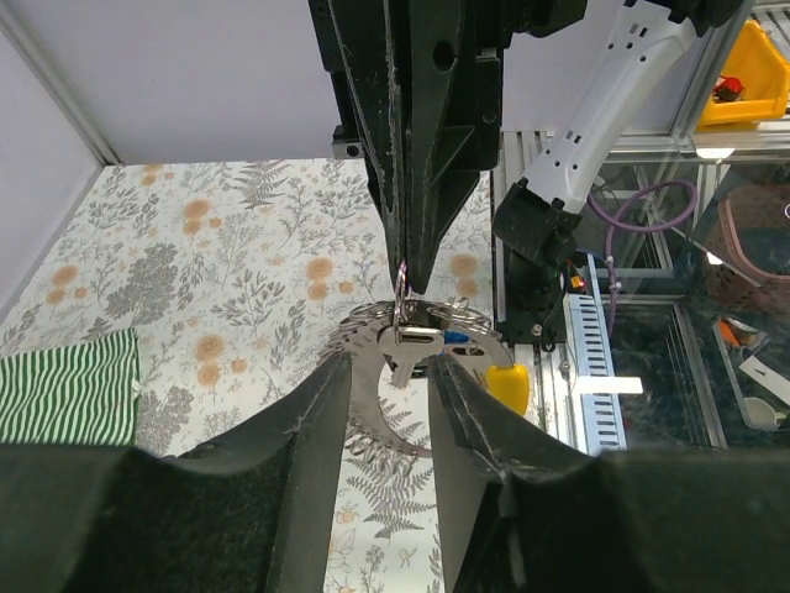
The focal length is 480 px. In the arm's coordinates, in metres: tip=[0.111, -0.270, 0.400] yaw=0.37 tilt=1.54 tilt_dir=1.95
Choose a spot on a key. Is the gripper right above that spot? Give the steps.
Key: at (421, 342)
Going straight down, the gripper lands at: (431, 572)
Error right in the image ≈ 0.011 m (measured parallel to the ground, though from here the point appears left of the landing spot)
Error up in the image ≈ 0.023 m
Image right, in the arm's axes = (cos(yaw), sin(yaw)) = (cos(0.37), sin(0.37)) = (0.932, 0.362)
Image up, in the arm's axes = (-sin(yaw), cos(yaw)) = (-0.362, 0.932)
Move = error right * image right + error up * image up = 0.011 * (0.932, 0.362) + 0.023 * (-0.362, 0.932) = (0.002, 0.025) m
Target = tip + move = (0.111, -0.270) + (0.002, 0.025) = (0.113, -0.245) m
Distance to move = sqrt(0.002^2 + 0.025^2) = 0.025 m
Lined up (within 0.02 m)? 0.025 >= 0.02, so no
